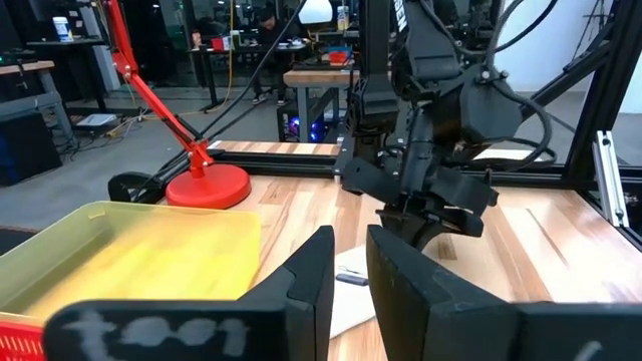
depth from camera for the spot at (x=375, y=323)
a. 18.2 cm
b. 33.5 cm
b.
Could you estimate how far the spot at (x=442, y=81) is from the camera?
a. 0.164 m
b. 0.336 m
b.
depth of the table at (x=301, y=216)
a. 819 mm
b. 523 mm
b.
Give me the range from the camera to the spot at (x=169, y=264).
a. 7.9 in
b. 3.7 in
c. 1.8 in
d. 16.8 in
d.
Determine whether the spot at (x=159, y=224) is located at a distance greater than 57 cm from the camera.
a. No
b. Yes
a.
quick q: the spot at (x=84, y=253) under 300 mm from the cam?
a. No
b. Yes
a.
